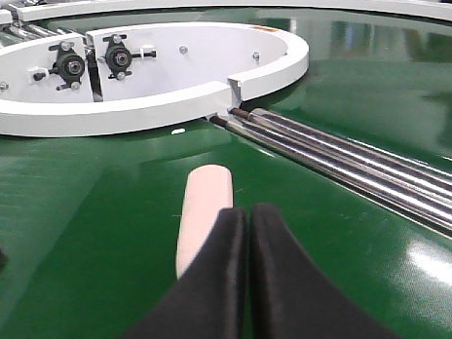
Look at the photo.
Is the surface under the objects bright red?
No, the surface is dark green.

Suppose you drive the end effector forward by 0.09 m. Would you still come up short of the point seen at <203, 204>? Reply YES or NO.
YES

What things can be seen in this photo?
A large white curved piece, two dark knob-like fittings, several shiny metal rods, a small pale rounded piece and a blurry dark bar in front, with a green surface below.

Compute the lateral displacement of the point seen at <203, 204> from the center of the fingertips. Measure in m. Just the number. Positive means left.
0.03

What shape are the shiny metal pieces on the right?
They are long, thin, straight rods.

